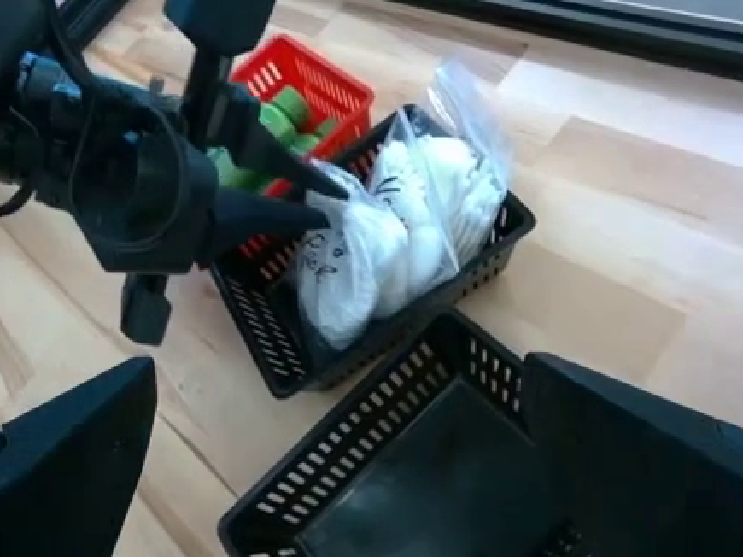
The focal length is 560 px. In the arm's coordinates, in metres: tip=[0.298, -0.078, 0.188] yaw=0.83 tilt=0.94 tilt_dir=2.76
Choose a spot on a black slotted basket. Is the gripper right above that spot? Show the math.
Black slotted basket: at (267, 335)
Spot straight below the gripper: (502, 507)
Error right in the image ≈ -0.109 m
Error up in the image ≈ 0.095 m
Image right, in the arm's axes = (cos(yaw), sin(yaw)) = (cos(0.83), sin(0.83)) = (0.675, 0.738)
Image up, in the arm's axes = (-sin(yaw), cos(yaw)) = (-0.738, 0.675)
Move = error right × image right + error up × image up = -0.109 × (0.675, 0.738) + 0.095 × (-0.738, 0.675) = (-0.144, -0.016) m
Target = tip + move = (0.298, -0.078) + (-0.144, -0.016) = (0.154, -0.094) m
Length of the move = √((-0.144)² + (-0.016)²) = 0.145 m
Lined up (within 0.02 m)? 0.145 ≥ 0.02, so no
